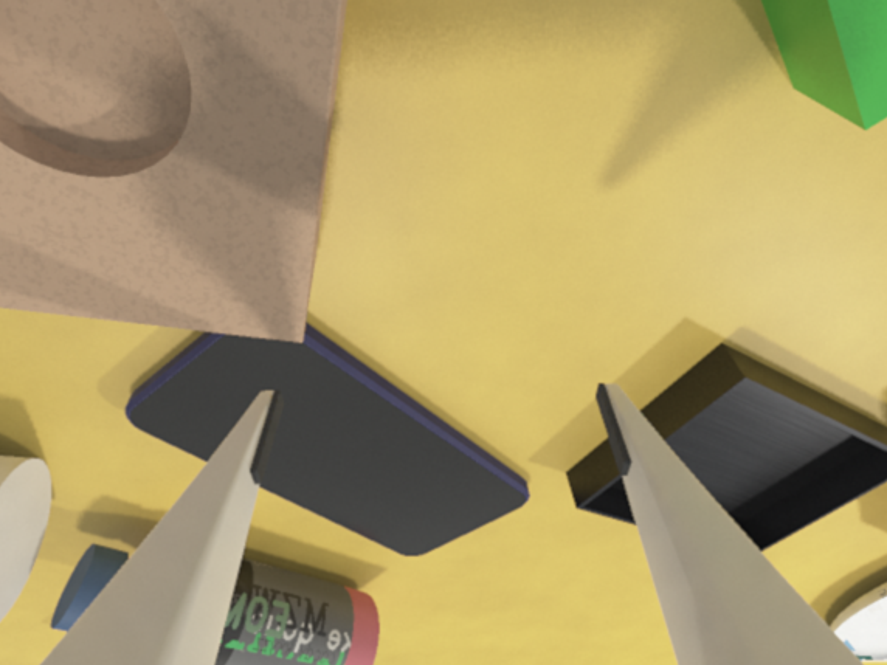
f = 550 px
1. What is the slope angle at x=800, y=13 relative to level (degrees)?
90°
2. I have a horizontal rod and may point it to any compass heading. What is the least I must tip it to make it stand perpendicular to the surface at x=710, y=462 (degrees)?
90°
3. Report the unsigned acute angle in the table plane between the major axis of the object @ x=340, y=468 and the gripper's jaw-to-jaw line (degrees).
51°
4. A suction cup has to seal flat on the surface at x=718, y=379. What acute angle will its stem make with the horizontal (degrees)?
0°
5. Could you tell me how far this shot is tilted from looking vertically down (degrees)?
43°
